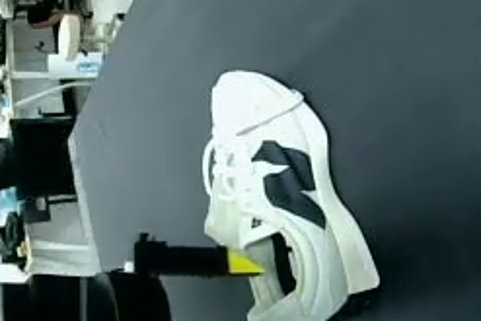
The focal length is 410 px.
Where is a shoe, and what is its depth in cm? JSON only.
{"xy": [291, 211], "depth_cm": 34.9}
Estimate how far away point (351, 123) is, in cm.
36.5
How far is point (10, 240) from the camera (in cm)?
274.8
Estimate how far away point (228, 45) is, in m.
0.515
